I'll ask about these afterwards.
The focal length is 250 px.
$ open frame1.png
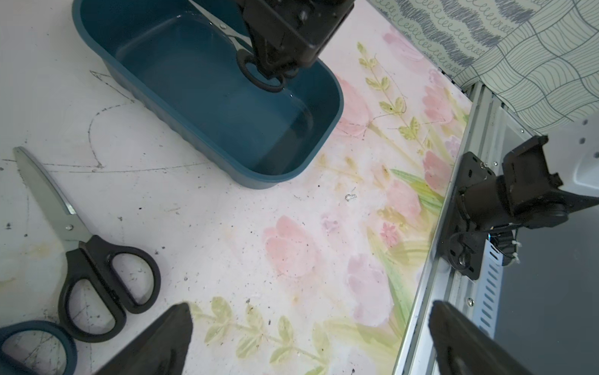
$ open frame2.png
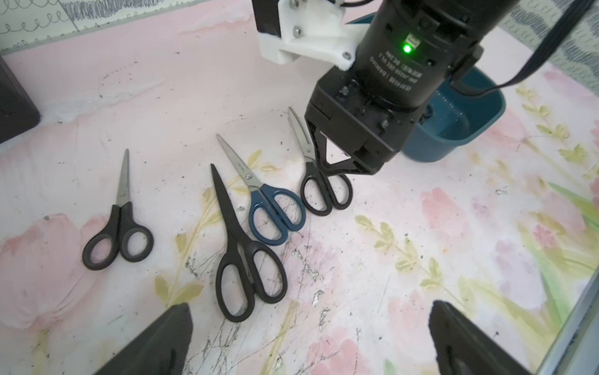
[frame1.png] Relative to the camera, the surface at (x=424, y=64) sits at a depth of 476 millimetres.
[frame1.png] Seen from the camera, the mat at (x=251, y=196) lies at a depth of 285 millimetres.
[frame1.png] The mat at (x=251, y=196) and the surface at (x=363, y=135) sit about 189 millimetres from each other.
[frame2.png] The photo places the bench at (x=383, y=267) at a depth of 295 millimetres.
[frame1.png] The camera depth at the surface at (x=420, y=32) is 528 millimetres.
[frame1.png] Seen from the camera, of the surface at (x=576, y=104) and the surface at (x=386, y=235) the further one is the surface at (x=576, y=104).
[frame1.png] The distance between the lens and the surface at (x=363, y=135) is 369 millimetres.
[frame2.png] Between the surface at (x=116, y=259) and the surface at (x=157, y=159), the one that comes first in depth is the surface at (x=116, y=259).
